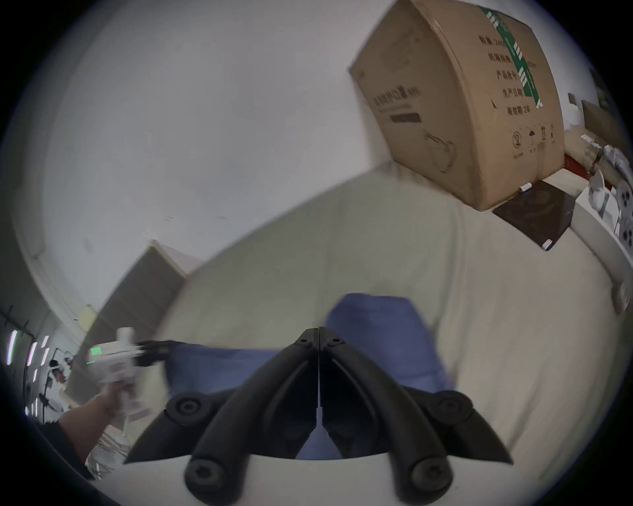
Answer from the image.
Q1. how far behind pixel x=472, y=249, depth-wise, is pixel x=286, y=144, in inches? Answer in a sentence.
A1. It's 20 inches deeper.

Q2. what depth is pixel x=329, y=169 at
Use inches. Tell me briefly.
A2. About 33 inches.

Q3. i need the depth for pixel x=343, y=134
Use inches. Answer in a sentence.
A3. It's 29 inches away.

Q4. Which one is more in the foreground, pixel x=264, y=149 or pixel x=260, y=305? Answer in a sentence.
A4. Pixel x=260, y=305 is nearer the lens.

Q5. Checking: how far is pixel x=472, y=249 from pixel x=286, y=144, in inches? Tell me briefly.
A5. 32 inches or so.

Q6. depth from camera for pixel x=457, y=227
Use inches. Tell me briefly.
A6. Looks like 13 inches.

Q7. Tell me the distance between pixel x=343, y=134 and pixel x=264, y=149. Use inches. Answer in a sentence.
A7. They're about 15 inches apart.

